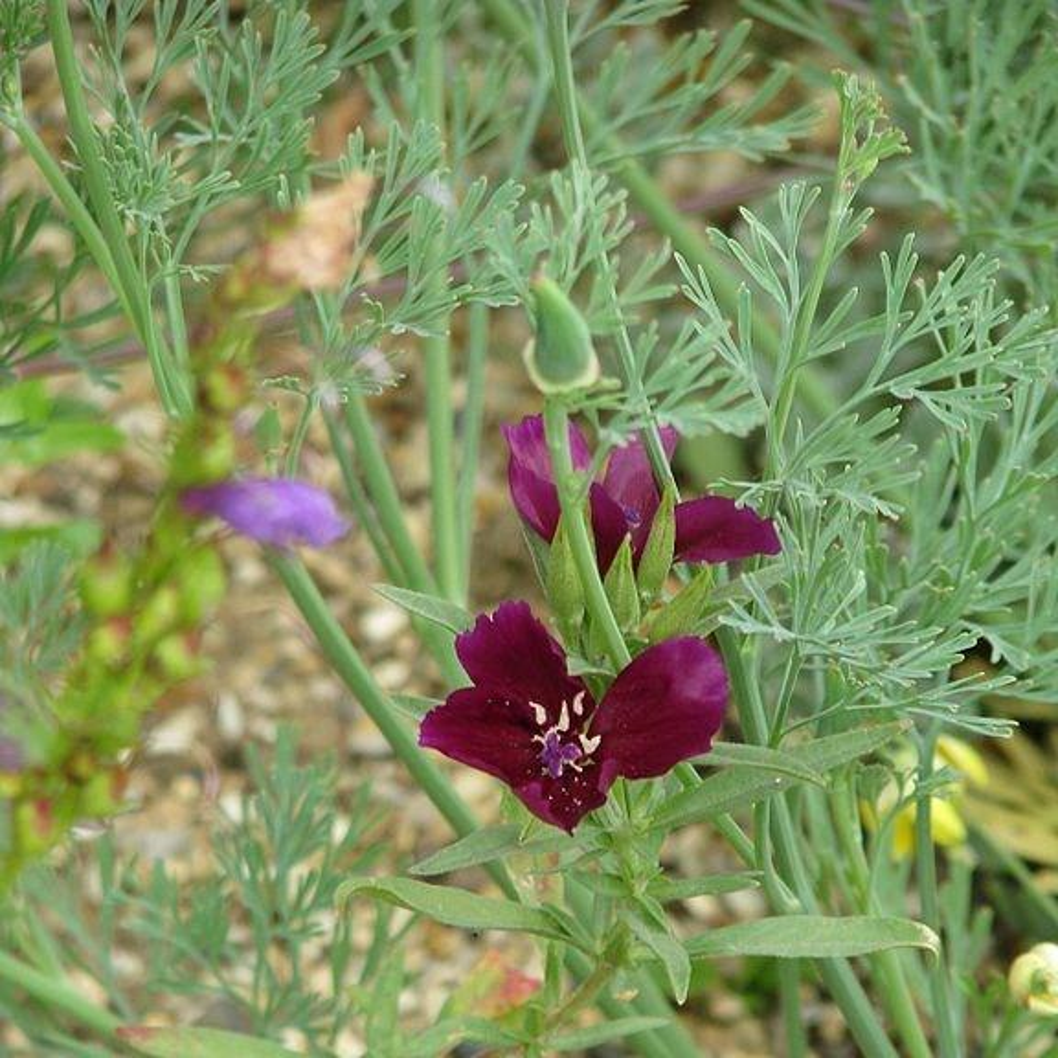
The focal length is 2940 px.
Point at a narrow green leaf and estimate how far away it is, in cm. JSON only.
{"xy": [814, 937], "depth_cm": 35.4}
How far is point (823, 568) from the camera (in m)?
0.351
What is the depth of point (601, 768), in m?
0.331
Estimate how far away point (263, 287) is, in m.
0.239
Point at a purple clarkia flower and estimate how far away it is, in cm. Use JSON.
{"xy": [566, 713], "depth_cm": 33.6}
